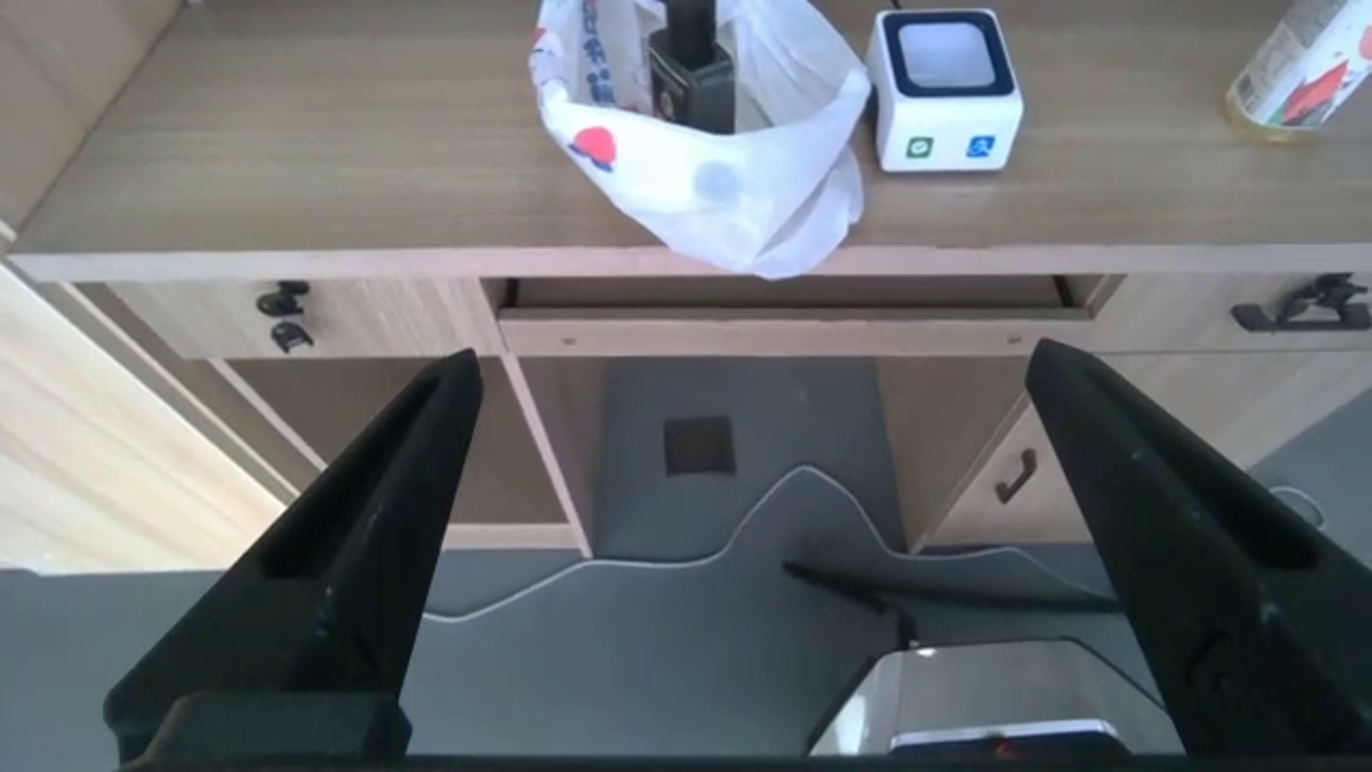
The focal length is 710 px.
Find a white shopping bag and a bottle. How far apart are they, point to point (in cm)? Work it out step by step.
White shopping bag: pixel (744, 196), depth ≈ 43.1 cm
Bottle: pixel (689, 56), depth ≈ 44.5 cm
Difference in the image plane ≈ 9.9 cm
Depth difference = 44.5 - 43.1 = 1.4 cm
Straight-line distance = sqrt(difference in the image plane^2 + depth difference^2) = sqrt(9.9^2 + 1.4^2) = 10.0 cm
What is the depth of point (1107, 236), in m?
0.50
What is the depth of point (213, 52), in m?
0.63
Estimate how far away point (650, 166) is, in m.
0.42
